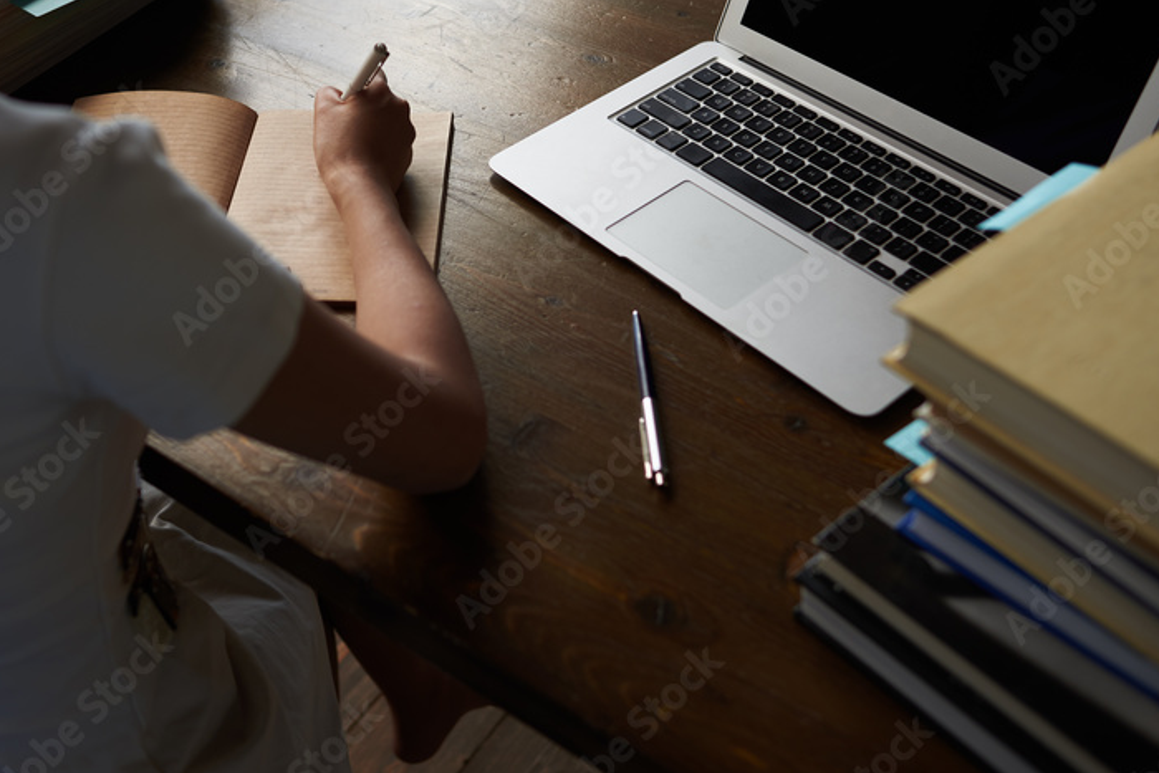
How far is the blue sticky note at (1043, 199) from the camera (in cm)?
54.5
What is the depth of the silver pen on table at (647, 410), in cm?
71.5
